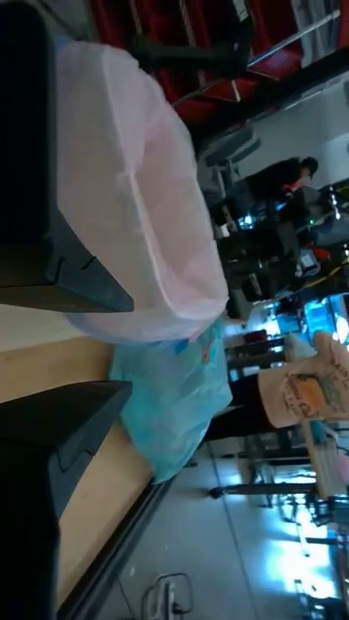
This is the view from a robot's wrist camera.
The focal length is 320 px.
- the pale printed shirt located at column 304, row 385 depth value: 1642 millimetres.
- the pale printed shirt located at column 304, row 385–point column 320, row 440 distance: 935 millimetres.
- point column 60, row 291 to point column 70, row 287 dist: 3 millimetres.
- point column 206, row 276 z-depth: 374 millimetres.
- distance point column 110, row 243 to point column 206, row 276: 158 millimetres.
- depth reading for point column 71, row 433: 63 millimetres.
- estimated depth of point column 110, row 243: 242 millimetres.
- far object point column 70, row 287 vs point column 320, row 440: Point column 320, row 440.
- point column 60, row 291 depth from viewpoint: 66 millimetres.
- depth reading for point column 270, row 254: 567 millimetres.
